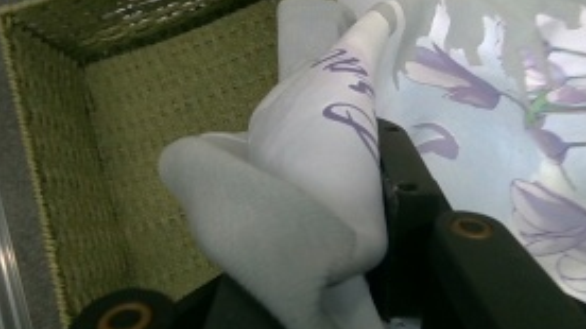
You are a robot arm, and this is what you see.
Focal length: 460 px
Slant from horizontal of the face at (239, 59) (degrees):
1°
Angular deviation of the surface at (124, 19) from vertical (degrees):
13°
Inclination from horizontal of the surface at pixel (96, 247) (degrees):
88°
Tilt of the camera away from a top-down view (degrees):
7°
